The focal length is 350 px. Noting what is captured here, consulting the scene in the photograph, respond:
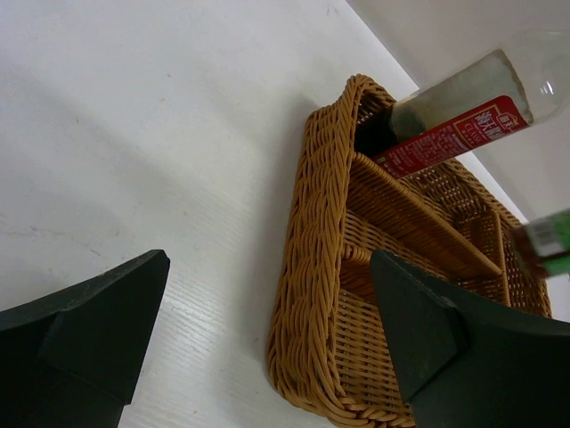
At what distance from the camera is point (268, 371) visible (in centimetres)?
23.9

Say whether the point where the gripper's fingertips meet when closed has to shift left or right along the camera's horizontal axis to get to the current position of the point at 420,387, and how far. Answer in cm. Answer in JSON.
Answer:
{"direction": "right", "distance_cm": 4.6}

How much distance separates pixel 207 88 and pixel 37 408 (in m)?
0.257

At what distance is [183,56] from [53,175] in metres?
0.144

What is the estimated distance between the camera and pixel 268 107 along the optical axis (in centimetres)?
32.3

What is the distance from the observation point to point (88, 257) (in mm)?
193

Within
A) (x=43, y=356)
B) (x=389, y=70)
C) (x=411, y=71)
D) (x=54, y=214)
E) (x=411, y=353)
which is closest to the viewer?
(x=43, y=356)

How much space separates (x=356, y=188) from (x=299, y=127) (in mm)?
87

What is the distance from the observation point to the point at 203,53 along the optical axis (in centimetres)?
29.4

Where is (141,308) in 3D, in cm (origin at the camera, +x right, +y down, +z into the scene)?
(-4.9, 3.2, 12.4)

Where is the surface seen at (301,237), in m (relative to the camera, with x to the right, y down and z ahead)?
(0.018, 0.014, 0.265)

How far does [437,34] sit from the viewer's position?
1.744 ft

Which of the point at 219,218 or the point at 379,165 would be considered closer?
the point at 219,218

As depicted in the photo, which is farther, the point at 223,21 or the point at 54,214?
the point at 223,21

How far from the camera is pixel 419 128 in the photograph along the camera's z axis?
0.278 m

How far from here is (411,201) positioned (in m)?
0.312

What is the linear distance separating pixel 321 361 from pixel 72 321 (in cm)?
14.5

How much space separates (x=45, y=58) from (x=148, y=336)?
189 millimetres

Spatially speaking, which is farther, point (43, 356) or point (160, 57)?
point (160, 57)

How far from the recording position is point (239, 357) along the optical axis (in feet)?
0.753

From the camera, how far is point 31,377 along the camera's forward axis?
70mm

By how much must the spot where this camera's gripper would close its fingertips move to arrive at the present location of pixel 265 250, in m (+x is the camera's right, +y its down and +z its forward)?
(-0.005, 0.008, 0.121)

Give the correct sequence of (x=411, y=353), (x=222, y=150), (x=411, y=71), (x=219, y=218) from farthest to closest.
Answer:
(x=411, y=71)
(x=222, y=150)
(x=219, y=218)
(x=411, y=353)

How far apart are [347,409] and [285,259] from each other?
0.377 ft

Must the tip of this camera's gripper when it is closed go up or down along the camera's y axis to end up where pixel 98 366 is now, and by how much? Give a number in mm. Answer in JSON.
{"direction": "down", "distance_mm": 24}

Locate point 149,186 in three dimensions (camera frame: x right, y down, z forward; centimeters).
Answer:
(-8.5, -2.1, 22.7)

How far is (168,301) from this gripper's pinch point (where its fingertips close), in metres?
0.095
